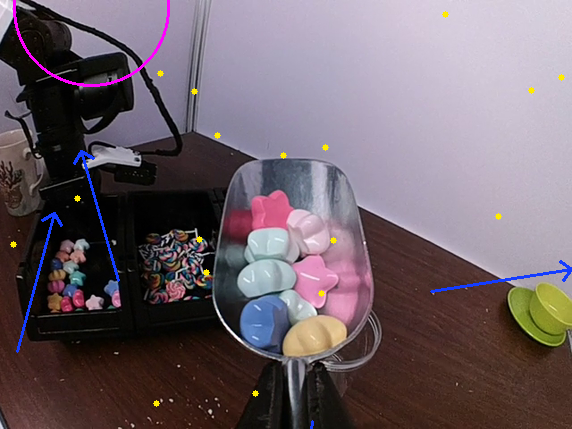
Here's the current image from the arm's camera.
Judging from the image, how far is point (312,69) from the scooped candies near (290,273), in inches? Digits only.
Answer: 24.9
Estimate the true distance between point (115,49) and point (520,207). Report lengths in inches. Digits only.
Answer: 38.6
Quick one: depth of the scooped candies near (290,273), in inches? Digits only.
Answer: 4.5
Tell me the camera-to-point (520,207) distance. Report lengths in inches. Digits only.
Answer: 18.7
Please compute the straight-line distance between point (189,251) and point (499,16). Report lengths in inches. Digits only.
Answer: 26.2
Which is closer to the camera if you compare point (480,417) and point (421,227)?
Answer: point (480,417)
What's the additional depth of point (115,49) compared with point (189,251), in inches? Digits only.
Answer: 7.9
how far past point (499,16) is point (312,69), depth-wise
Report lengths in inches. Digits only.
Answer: 10.1
